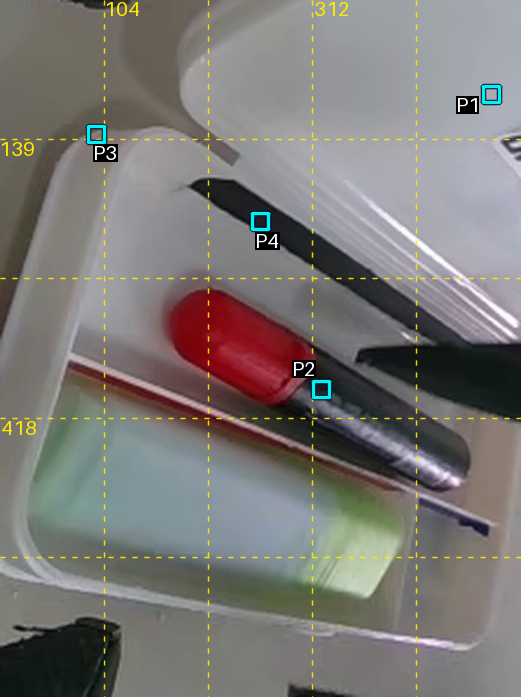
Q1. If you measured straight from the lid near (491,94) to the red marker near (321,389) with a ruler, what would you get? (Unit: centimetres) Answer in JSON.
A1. {"answer_cm": 6.6}

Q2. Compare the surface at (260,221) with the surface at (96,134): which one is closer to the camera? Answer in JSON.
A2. {"answer": "surface at (96,134)"}

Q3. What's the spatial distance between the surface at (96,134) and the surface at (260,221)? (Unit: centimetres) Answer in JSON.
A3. {"answer_cm": 4.8}

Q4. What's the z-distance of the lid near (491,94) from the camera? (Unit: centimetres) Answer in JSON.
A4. {"answer_cm": 17.1}

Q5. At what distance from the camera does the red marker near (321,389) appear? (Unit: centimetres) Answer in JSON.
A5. {"answer_cm": 19.3}

